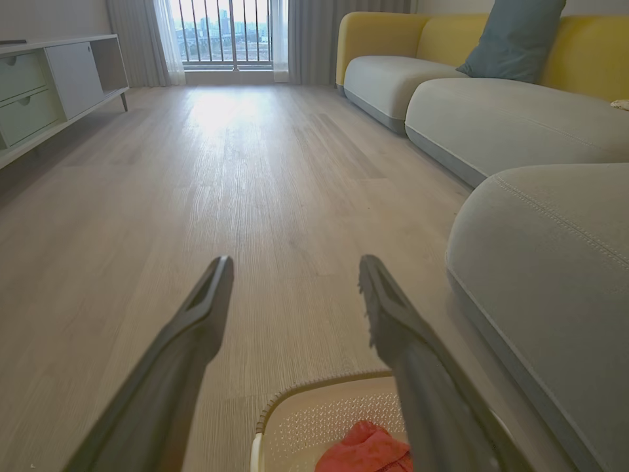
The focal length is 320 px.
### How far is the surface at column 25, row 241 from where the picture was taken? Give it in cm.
About 95.4 cm.

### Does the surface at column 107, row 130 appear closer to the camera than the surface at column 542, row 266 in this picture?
no

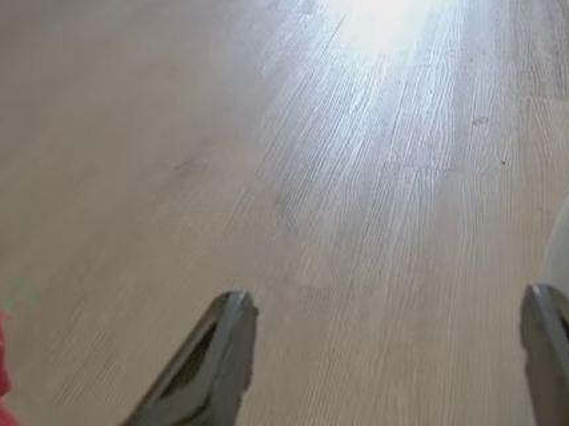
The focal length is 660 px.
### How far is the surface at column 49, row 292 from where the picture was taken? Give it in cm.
About 80.8 cm.

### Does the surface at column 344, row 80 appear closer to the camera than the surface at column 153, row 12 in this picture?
yes

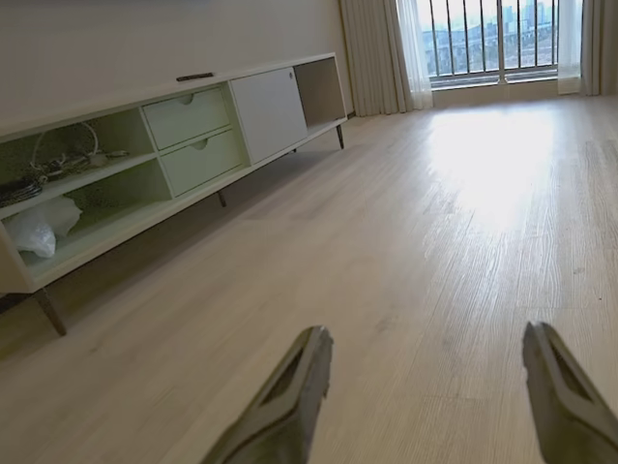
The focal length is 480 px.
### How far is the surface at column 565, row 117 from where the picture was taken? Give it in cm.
About 254.3 cm.

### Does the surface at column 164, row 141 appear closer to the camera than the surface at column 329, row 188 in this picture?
yes

